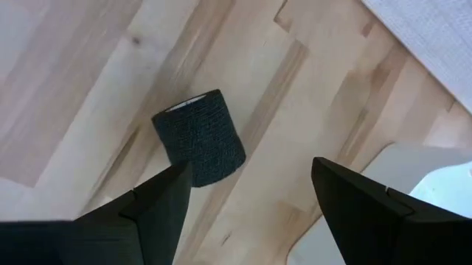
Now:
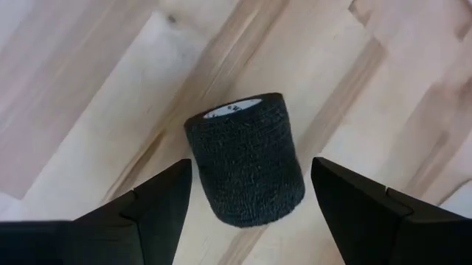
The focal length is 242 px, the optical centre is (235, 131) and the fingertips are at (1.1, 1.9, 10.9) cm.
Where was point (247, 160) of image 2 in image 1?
[195, 138]
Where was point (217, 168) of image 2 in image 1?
[176, 145]
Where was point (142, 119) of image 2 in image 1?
[121, 119]
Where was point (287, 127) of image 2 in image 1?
[225, 112]
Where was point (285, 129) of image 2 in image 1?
[222, 114]
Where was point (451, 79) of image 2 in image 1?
[363, 66]
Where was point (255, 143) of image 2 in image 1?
[199, 125]
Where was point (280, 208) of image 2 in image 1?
[224, 170]
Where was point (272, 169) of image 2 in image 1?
[214, 143]
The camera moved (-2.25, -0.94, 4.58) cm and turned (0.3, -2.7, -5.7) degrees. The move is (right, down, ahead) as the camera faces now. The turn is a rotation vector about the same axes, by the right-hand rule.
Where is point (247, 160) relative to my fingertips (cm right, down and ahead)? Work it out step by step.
Match in image 1: (195, 138)
Lens distortion: small
Corrected for the turn = (195, 138) rotated by (-0.3, 2.7, 5.7) degrees = (206, 136)
Disparity in x = 206 - 247 = -41 px
Pixels from centre = 206 - 235 = -29 px
Depth = (focal length * move right - pixels from centre * move ahead) / disparity = (242 * (-2.25) - (-29) * 4.58) / (-41) = (-544.5 - (-132.82)) / (-41) = -411.68 / (-41) = 10.0 cm
Right of the camera = (x - centre x) * depth / focal length = (247 - 235) * 10.0 / 242 = 0.5 cm
Down from the camera = (y - centre y) * depth / focal length = (160 - 131) * 10.0 / 242 = 1.2 cm
Offset = (right, down, depth) - fingertips = (0.5, 1.2, 10.0) - (1.1, 1.9, 10.9) = (-0.6, -0.7, -0.9) cm
Between the fingers? yes
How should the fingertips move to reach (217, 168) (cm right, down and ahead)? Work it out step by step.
Match in image 1: (176, 145)
Lens distortion: small
Corrected for the turn = (176, 145) rotated by (-0.3, 2.7, 5.7) degrees = (187, 141)
Disparity in x = 187 - 217 = -30 px
Pixels from centre = 187 - 235 = -48 px
Depth = (focal length * move right - pixels from centre * move ahead) / disparity = (242 * (-2.25) - (-48) * 4.58) / (-30) = (-544.5 - (-219.84)) / (-30) = -324.66 / (-30) = 10.8 cm
Right of the camera = (x - centre x) * depth / focal length = (217 - 235) * 10.8 / 242 = -0.8 cm
Down from the camera = (y - centre y) * depth / focal length = (168 - 131) * 10.8 / 242 = 1.7 cm
Offset = (right, down, depth) - fingertips = (-0.8, 1.7, 10.8) - (1.1, 1.9, 10.9) = (-1.9, -0.2, -0.1) cm
Between the fingers? yes
